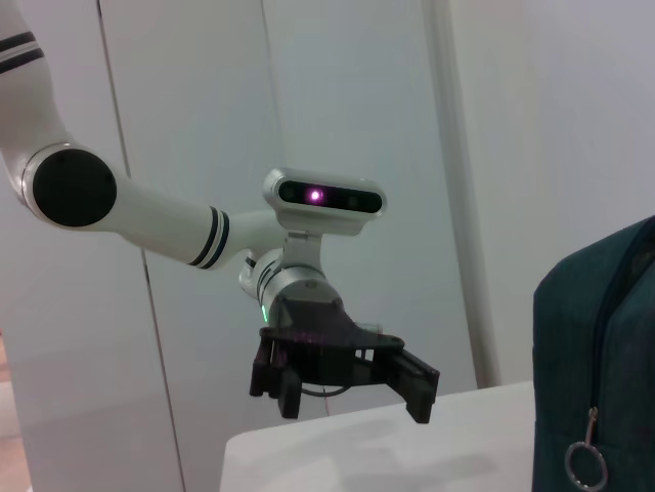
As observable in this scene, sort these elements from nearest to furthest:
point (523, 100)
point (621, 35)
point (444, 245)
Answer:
1. point (621, 35)
2. point (523, 100)
3. point (444, 245)

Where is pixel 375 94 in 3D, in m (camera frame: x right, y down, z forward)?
(0.103, -0.389, 1.579)

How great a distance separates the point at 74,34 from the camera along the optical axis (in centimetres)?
160.3

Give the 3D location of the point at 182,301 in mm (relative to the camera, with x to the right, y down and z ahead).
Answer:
(-402, 143, 1645)

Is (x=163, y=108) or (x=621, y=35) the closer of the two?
(x=621, y=35)

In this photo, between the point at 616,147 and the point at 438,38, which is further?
the point at 438,38

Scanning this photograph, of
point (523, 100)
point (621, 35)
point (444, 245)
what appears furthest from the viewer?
point (444, 245)

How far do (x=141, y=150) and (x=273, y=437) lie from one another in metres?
1.092

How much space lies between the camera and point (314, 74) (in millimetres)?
1593

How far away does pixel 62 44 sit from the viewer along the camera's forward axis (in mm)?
1603

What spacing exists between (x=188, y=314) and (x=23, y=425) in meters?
0.520

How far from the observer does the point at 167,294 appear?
164.1cm

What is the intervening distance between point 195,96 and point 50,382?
2.748ft

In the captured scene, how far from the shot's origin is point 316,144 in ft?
5.301

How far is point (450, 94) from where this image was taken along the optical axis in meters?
1.474

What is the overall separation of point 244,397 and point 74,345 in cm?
46.2

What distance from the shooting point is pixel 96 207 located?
63.1 cm

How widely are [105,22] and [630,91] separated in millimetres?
1315

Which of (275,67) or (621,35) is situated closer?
(621,35)

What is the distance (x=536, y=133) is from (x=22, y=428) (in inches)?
57.64

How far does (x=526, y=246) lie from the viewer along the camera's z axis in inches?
47.03

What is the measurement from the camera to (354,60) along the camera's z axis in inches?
62.03

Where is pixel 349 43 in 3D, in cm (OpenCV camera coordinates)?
(3.8, -51.6, 157.4)
